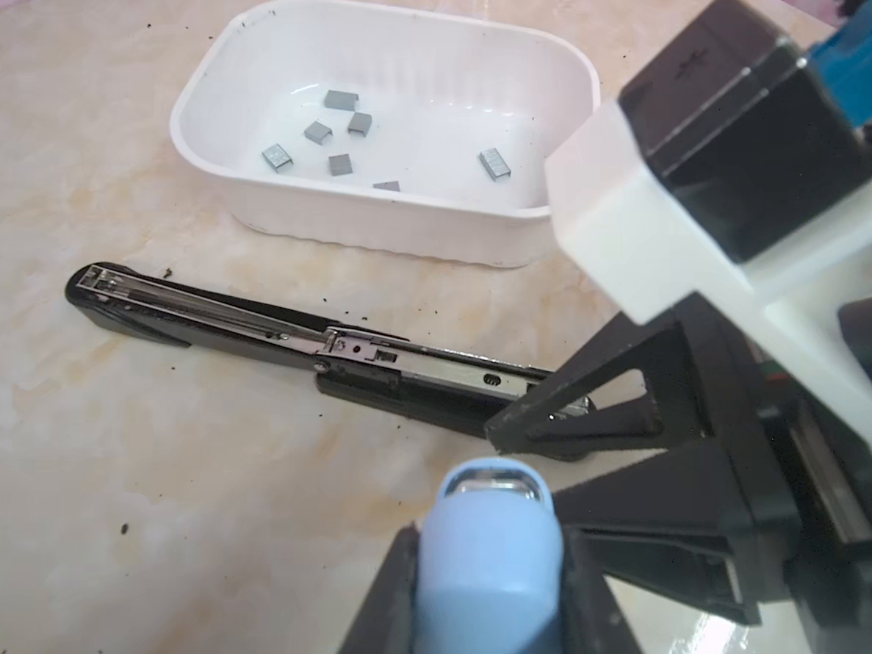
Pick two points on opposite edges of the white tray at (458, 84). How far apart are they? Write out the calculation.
Real span ≈ 16.7 cm
Edges: (364, 246), (400, 8)
Apparent span = √((400 − 364)² + (246 − 8)²) = 241 px
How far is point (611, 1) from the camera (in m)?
0.50
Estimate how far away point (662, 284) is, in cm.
8.9
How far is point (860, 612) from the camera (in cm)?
9.6
